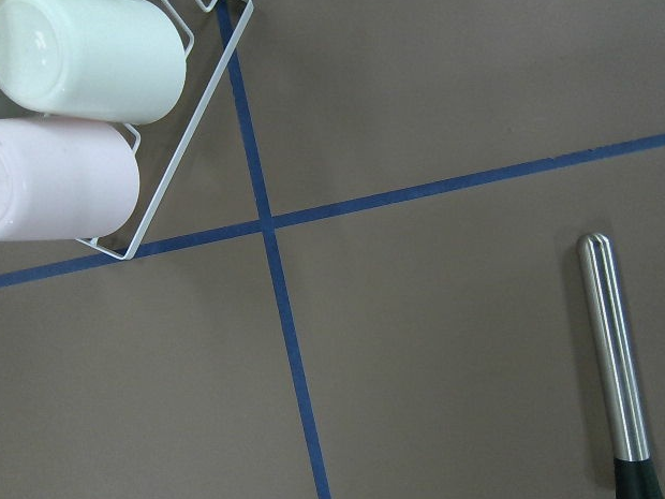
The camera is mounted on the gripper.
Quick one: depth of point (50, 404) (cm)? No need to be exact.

around 39 cm

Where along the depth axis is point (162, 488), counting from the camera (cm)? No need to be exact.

around 39 cm

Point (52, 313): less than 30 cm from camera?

no

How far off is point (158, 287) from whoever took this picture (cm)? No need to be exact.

around 39 cm

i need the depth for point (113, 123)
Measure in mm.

around 392 mm

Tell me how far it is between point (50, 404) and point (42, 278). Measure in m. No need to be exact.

around 0.10 m

